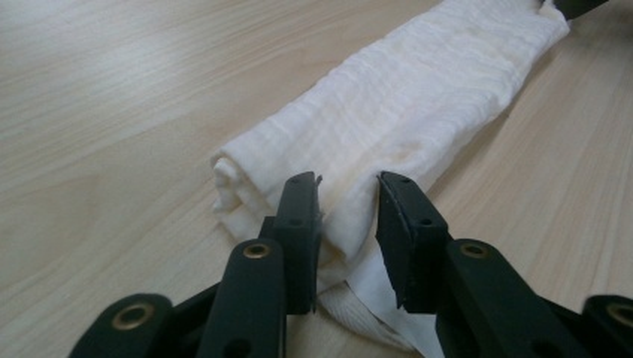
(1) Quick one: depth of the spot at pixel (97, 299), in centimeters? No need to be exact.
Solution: approximately 10 centimetres
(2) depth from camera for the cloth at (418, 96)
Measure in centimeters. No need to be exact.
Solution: approximately 16 centimetres
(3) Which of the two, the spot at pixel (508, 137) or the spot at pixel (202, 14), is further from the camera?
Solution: the spot at pixel (202, 14)
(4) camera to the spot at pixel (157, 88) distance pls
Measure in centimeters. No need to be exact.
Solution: approximately 15 centimetres
